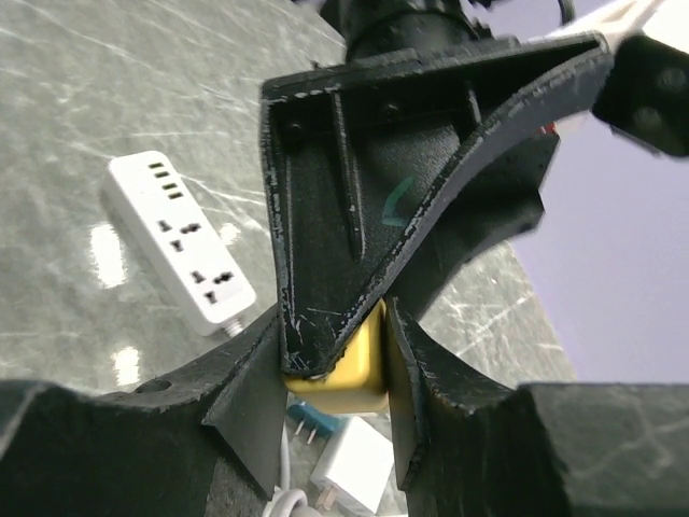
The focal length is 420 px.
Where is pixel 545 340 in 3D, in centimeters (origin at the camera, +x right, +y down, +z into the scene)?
(28.3, 12.4, 61.9)

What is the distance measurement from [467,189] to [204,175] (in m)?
0.307

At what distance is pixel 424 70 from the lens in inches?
4.85

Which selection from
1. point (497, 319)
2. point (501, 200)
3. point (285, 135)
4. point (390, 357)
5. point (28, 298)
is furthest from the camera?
point (497, 319)

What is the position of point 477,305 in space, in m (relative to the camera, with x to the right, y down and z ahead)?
(0.167, 0.066, 0.566)

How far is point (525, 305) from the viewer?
0.631 metres

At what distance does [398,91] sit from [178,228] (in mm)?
267

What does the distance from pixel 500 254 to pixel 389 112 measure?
0.566m

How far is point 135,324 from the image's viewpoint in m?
0.320

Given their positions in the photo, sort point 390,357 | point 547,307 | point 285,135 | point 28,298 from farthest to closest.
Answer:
point 547,307 → point 28,298 → point 285,135 → point 390,357

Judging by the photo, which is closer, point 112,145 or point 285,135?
point 285,135

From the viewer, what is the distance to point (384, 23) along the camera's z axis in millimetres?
168

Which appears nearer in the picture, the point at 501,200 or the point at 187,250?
the point at 501,200

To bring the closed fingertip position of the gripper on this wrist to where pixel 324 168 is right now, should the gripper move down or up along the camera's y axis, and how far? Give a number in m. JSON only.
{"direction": "up", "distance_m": 0.046}

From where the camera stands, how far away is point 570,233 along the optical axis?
0.621 m

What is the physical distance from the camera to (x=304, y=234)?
13.0 centimetres

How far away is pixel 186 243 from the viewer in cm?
34.0

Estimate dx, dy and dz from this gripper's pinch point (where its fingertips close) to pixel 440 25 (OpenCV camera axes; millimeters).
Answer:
(40, -110, 17)

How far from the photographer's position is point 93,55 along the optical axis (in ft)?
1.333

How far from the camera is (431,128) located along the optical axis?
0.133 meters

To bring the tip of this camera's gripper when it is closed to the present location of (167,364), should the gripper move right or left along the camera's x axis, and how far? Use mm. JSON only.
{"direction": "left", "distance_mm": 135}

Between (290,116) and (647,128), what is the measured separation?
0.135 metres

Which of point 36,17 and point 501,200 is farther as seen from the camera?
point 36,17

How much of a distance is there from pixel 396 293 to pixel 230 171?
31.3cm

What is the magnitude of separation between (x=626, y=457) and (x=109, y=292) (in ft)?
1.163

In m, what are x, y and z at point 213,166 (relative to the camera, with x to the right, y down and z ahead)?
(-0.140, -0.091, 0.426)

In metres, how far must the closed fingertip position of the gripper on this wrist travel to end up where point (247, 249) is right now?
0.275
